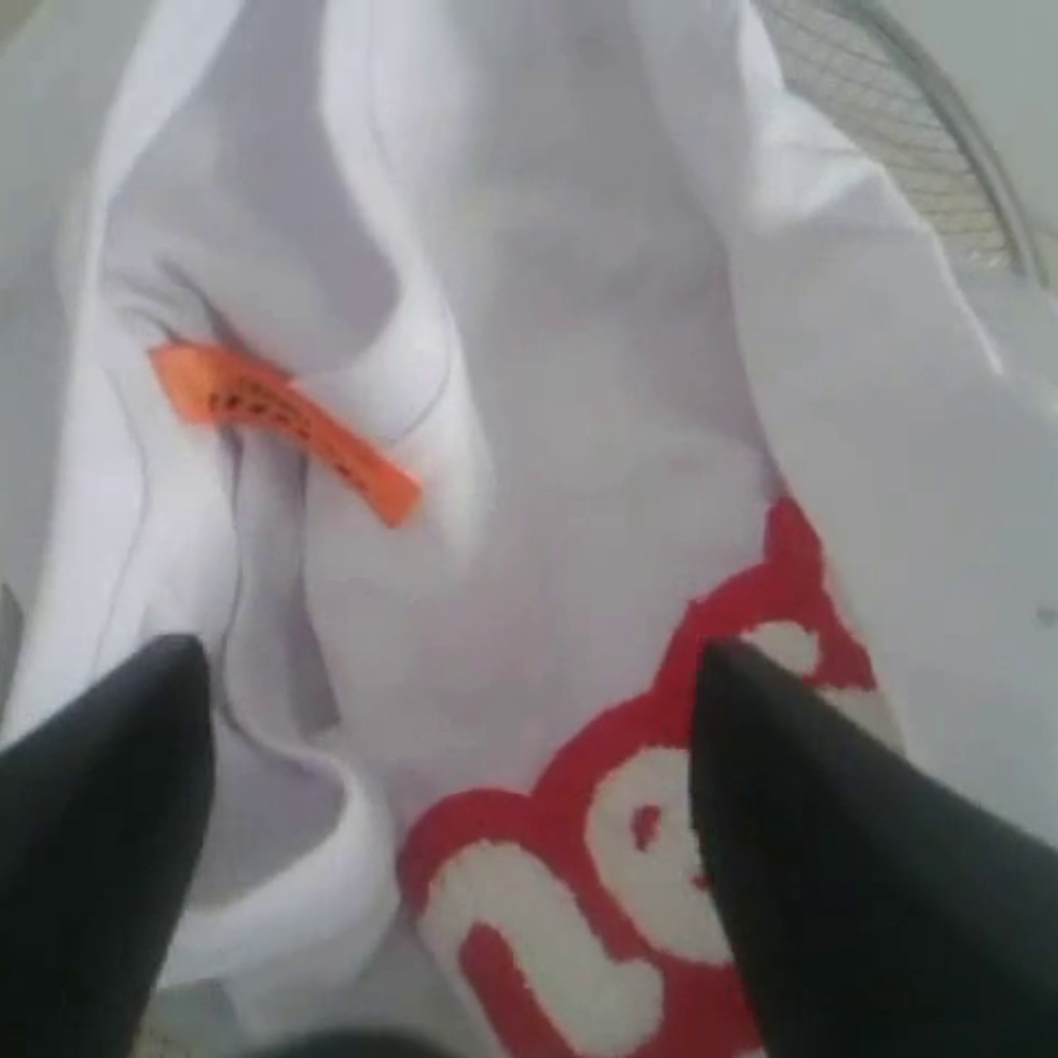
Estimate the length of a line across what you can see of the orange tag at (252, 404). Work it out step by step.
True size ≈ 5.3 cm
Edges: (150, 352), (422, 492)
Size in the image = √((422 − 150)² + (492 − 352)²) = 306 px
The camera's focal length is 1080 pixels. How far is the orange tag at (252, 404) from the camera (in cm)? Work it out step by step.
Depth = focal length × true size / size in the image = 1080 × 5.3 / 306 = 18.7 cm
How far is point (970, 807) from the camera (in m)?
0.083
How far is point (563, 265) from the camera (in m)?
0.253
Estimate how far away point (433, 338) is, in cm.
19.1
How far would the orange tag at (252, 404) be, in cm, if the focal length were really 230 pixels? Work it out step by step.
Depth = focal length × true size / size in the image = 230 × 5.3 / 306 = 4.0 cm
